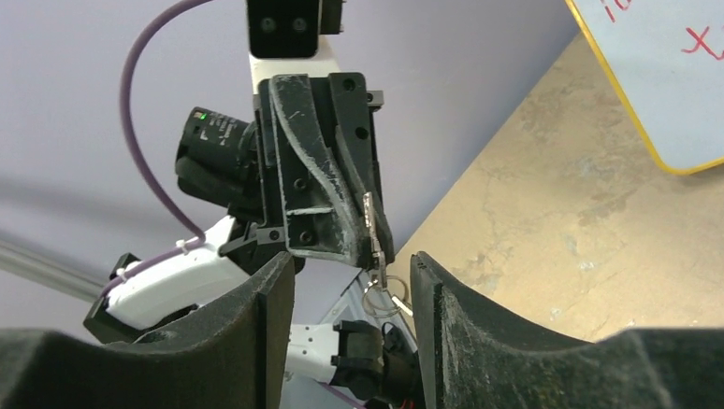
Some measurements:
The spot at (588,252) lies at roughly 49.7 cm from the camera.
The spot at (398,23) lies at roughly 68.0 cm from the camera.
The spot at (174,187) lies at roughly 68.2 cm from the camera.
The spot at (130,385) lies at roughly 4.5 cm from the camera.
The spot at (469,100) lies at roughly 76.4 cm from the camera.
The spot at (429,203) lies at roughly 82.8 cm from the camera.
